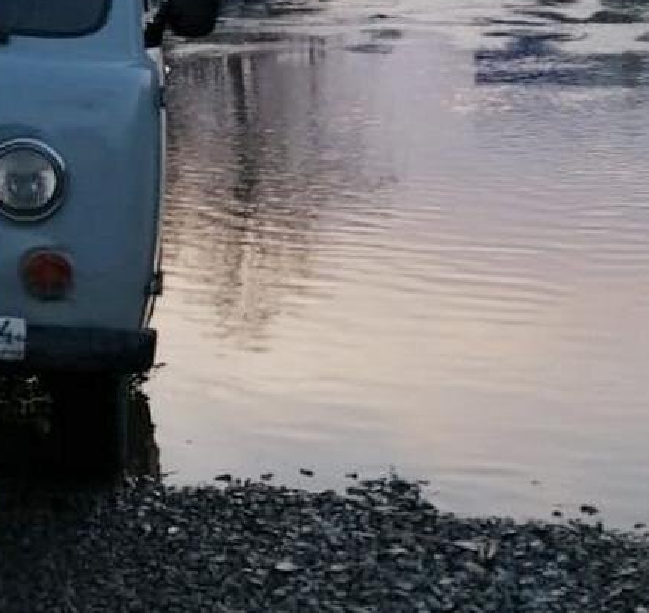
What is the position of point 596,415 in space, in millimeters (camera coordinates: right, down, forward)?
(1075, 430, 6867)

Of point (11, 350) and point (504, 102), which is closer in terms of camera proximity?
point (11, 350)

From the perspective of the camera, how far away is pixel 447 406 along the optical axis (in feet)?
22.8

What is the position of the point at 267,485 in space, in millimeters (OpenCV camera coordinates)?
(-194, 605, 5951)

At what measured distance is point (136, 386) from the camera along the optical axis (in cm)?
725

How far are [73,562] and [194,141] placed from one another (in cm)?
1027

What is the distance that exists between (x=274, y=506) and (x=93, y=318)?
3.50ft

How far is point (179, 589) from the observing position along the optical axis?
4938 millimetres

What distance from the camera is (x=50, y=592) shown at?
4881 millimetres

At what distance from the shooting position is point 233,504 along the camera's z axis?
225 inches

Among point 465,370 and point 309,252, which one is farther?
point 309,252

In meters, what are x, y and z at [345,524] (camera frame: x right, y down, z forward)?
(0.07, 0.69, 5.53)

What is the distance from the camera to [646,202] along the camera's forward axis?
38.3 ft

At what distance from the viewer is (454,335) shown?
8.09 meters

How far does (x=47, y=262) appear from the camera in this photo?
489 cm

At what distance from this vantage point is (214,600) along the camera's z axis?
486 centimetres

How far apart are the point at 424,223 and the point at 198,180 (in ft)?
8.18

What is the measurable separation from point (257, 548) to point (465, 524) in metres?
0.71

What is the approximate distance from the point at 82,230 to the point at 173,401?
2187 mm

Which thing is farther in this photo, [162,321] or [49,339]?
[162,321]

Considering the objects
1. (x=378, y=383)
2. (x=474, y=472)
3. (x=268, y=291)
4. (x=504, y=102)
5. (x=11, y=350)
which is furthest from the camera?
(x=504, y=102)

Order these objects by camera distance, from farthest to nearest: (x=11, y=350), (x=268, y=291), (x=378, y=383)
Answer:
(x=268, y=291), (x=378, y=383), (x=11, y=350)

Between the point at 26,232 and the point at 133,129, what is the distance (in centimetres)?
42
